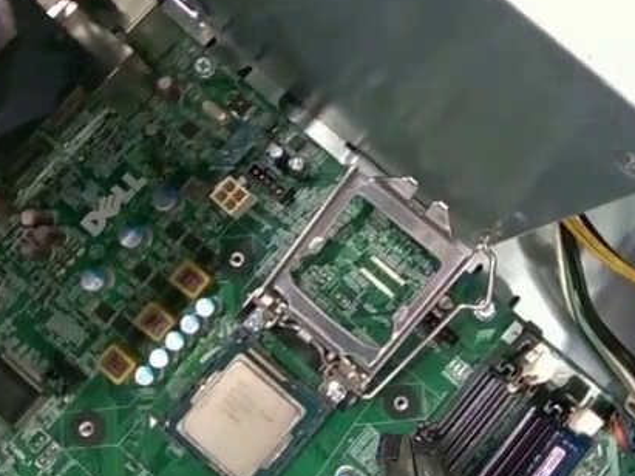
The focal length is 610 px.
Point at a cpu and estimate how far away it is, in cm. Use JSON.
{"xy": [240, 416], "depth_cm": 20.1}
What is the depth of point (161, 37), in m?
0.21
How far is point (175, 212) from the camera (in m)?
0.21
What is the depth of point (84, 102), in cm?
21.8
